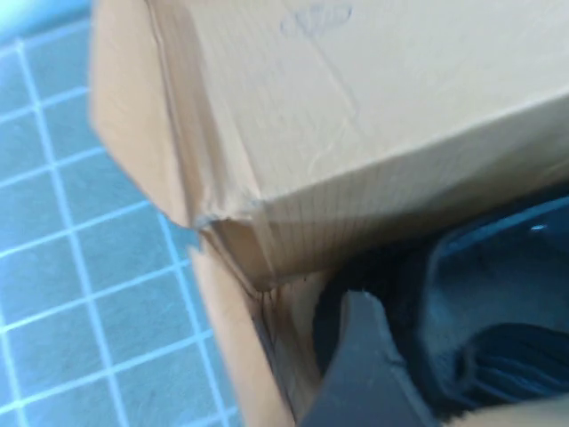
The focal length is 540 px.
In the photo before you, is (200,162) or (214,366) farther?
(214,366)

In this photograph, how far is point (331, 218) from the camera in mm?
198

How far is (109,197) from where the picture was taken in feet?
1.00

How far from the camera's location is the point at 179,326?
284 millimetres

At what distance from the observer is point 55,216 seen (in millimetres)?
304

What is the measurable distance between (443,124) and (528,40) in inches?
1.98

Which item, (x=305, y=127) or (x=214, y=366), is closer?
(x=305, y=127)

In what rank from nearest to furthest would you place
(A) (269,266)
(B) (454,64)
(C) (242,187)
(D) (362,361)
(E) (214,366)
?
(D) (362,361) < (C) (242,187) < (B) (454,64) < (A) (269,266) < (E) (214,366)

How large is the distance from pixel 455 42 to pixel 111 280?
0.675ft

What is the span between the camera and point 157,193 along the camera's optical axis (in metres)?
0.16

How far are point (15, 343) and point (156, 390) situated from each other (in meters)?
0.08

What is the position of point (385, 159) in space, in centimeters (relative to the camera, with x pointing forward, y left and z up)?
(16.6, -3.2, 2.0)

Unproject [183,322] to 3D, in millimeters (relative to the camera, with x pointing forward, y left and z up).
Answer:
(284, 51, -51)

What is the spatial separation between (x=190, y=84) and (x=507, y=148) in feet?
0.40

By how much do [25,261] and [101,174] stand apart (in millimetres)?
62

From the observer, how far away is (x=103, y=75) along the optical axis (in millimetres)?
169

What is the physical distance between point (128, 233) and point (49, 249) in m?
0.04

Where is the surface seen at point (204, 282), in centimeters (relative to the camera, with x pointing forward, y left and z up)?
(15.5, 2.2, -1.6)

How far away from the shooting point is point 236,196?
0.537 ft

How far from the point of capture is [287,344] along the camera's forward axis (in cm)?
27.2

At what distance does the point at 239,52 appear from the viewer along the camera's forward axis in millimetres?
226

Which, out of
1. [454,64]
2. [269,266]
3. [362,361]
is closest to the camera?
[362,361]

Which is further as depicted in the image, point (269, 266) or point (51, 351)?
point (51, 351)
